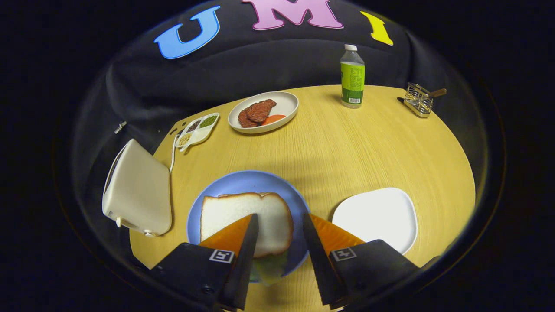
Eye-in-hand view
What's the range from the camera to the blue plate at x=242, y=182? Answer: Somewhere near 230 millimeters.
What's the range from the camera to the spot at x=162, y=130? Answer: Somewhere near 642 millimeters.
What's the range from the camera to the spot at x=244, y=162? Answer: Somewhere near 281 millimeters.
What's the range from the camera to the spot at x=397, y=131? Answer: Somewhere near 243 millimeters.
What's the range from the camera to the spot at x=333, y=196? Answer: Somewhere near 200 millimeters.
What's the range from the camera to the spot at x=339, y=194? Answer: Somewhere near 198 millimeters.
